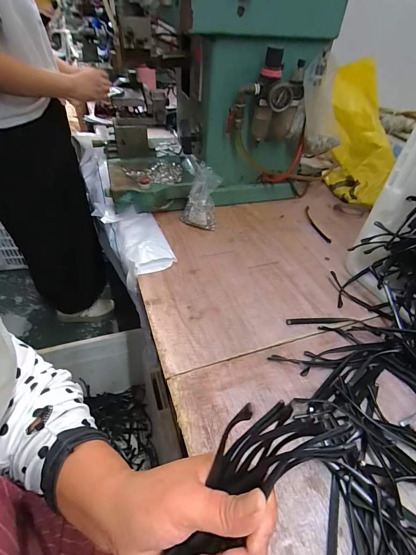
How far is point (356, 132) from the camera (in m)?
0.698
